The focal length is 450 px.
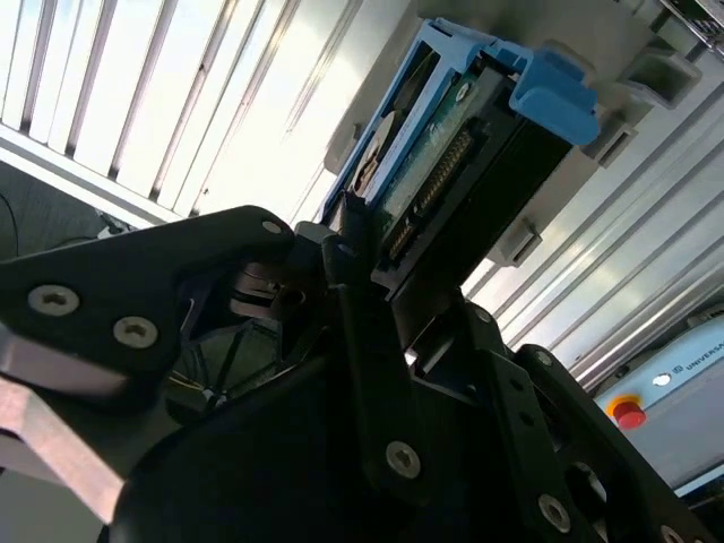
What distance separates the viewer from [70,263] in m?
0.07

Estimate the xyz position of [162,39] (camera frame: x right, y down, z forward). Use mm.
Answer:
(-157, -183, 353)

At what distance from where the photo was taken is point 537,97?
0.10 meters

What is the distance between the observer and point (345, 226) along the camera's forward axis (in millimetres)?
132

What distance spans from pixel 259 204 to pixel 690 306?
454 millimetres

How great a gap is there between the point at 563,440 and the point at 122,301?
0.317 ft

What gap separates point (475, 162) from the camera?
109 mm

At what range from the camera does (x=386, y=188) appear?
0.15 metres

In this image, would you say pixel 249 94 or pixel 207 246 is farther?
pixel 249 94

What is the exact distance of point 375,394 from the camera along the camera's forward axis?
0.07m

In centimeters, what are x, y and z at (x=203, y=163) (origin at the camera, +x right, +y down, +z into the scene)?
(-14.2, -9.6, 40.6)

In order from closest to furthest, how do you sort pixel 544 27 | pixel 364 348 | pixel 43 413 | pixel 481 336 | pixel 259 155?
pixel 43 413 < pixel 364 348 < pixel 481 336 < pixel 544 27 < pixel 259 155

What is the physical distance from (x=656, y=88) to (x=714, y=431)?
0.42 metres

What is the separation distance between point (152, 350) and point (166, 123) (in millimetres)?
376

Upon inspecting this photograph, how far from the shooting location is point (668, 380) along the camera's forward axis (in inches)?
18.28

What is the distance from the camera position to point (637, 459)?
3.76 inches

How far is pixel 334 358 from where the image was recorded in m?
0.08

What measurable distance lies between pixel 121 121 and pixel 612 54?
1.331 feet

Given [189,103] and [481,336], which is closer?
[481,336]

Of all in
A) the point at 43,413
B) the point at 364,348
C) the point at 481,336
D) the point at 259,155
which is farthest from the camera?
the point at 259,155

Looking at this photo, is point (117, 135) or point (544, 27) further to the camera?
point (117, 135)

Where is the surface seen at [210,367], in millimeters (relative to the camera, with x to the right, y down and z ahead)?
(-488, 320, 1468)

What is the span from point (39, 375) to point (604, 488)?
105 millimetres
